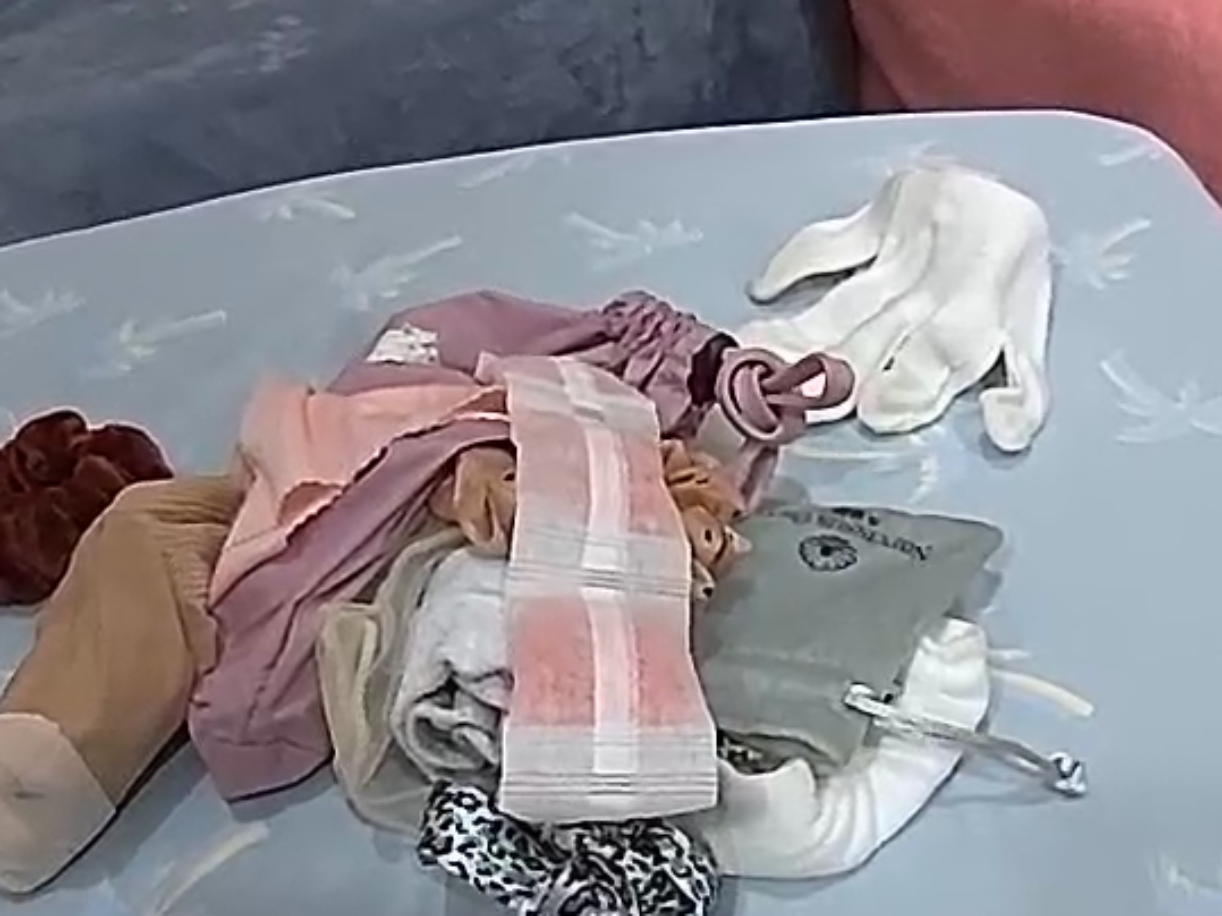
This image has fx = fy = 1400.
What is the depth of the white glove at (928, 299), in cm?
45.5
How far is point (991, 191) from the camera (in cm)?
42.5
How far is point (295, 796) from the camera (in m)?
0.319
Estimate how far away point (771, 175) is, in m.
0.518
